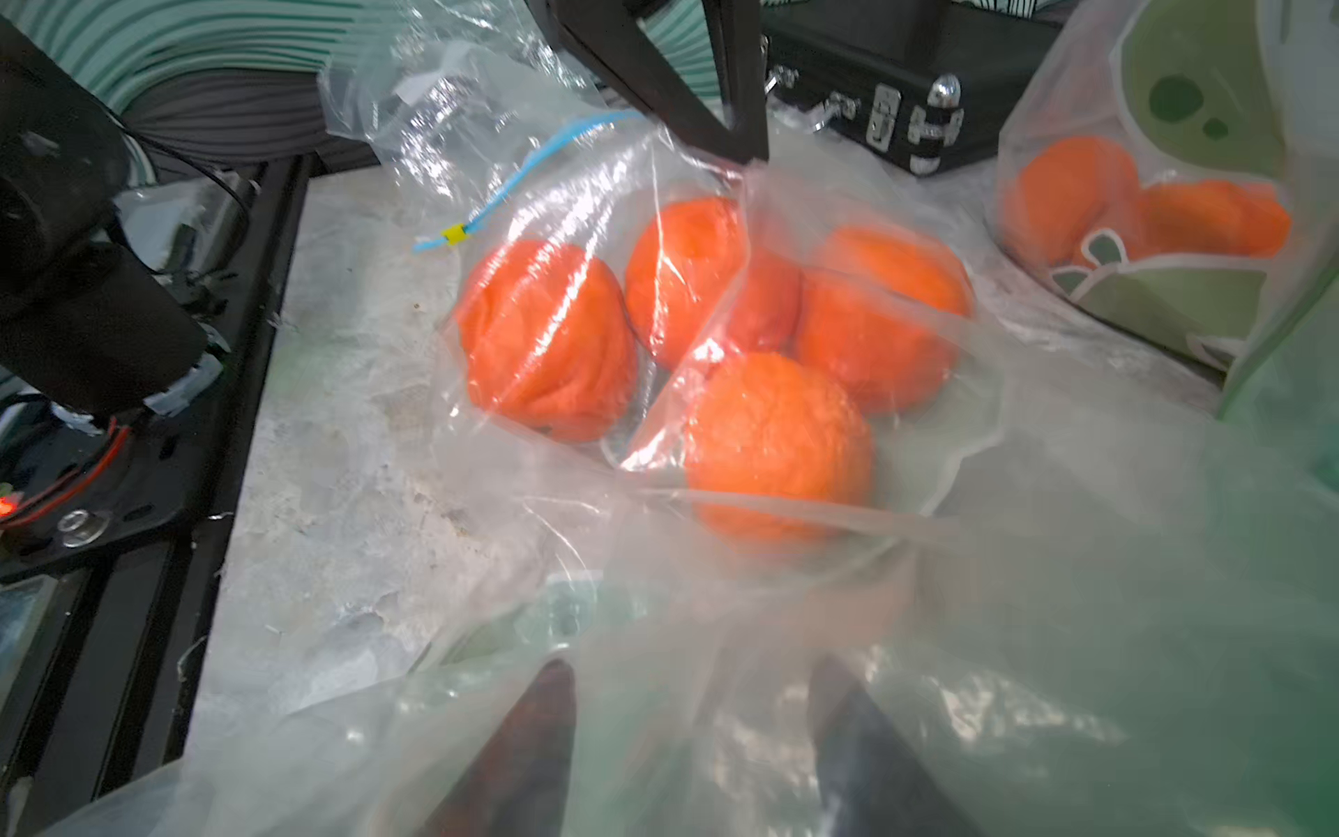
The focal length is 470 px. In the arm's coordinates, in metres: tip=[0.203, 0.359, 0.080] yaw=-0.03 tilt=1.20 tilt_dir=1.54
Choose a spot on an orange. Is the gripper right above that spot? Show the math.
Orange: at (546, 338)
Spot straight below the gripper: (686, 751)
Error right in the image ≈ -0.051 m
Error up in the image ≈ 0.107 m
Image right, in the arm's axes = (cos(yaw), sin(yaw)) = (cos(-0.03), sin(-0.03)) = (1.000, -0.030)
Image up, in the arm's axes = (-sin(yaw), cos(yaw)) = (0.030, 1.000)
Move = error right × image right + error up × image up = -0.051 × (1.000, -0.030) + 0.107 × (0.030, 1.000) = (-0.048, 0.109) m
Target = tip + move = (0.203, 0.359) + (-0.048, 0.109) = (0.155, 0.468) m
Distance to move = √((-0.048)² + 0.109²) = 0.119 m
Lined up (within 0.02 m)? 0.119 ≥ 0.02, so no
